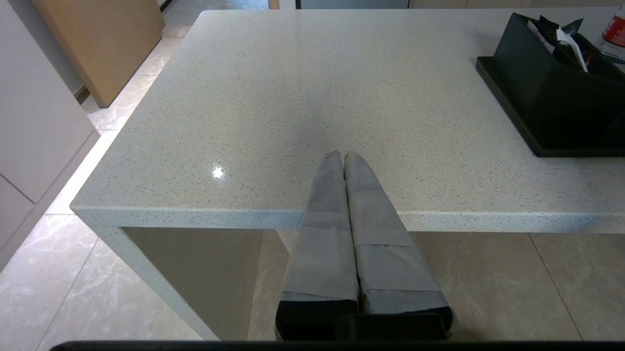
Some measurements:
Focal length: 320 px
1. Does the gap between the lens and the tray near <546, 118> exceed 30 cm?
Yes.
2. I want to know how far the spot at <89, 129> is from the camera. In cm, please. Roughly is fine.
167 cm.
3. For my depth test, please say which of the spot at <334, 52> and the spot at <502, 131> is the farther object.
The spot at <334, 52>.
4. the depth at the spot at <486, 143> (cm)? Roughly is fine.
42 cm.
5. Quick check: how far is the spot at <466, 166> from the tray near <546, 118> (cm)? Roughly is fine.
15 cm.
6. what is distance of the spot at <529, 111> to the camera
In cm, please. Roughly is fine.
42 cm.
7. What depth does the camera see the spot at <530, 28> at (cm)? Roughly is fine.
44 cm.
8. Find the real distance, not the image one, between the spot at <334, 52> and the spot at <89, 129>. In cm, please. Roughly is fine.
164 cm.
